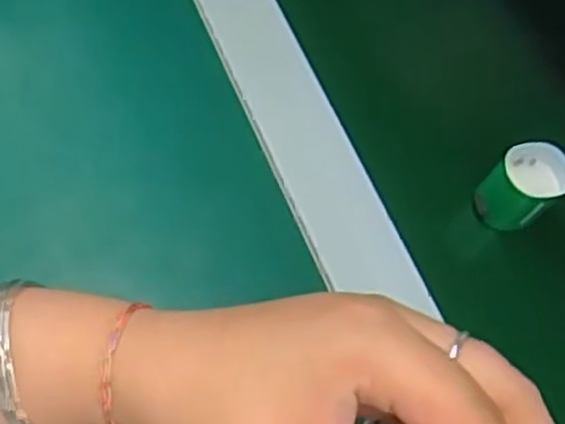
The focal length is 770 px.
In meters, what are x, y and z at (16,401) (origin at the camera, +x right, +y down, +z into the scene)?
(-0.087, 0.062, 0.244)

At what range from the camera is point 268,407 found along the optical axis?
223mm

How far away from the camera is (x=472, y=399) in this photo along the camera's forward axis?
21.1 cm

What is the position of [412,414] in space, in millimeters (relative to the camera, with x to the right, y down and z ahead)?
(34, 55, 216)

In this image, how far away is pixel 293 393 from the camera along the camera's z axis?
0.730 feet

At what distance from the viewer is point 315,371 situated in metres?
0.22

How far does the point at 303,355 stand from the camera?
22.3 cm

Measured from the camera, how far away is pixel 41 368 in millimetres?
246

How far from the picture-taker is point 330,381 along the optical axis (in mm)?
220

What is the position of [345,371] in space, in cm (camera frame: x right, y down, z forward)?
(1.7, 4.4, 21.9)

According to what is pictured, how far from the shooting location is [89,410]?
0.808 ft

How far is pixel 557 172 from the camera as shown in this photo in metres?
0.38
